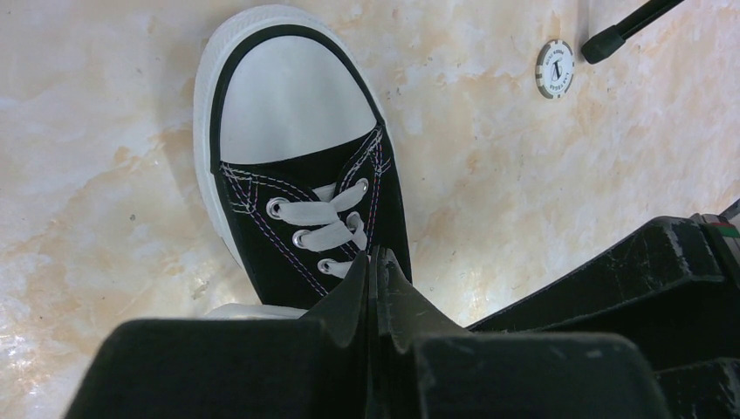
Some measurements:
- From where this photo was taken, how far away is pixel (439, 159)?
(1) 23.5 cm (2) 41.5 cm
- (1) 23.5 cm
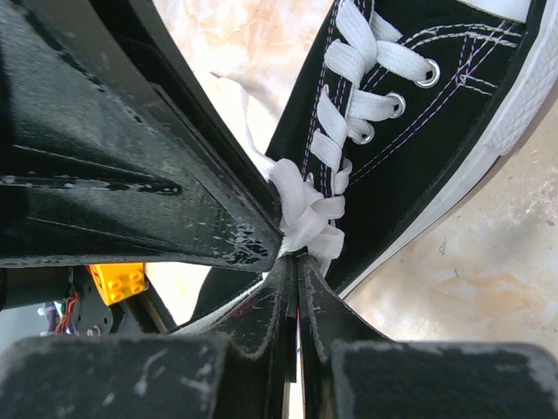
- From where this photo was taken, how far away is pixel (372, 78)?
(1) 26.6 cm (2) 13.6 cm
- (2) 13.6 cm
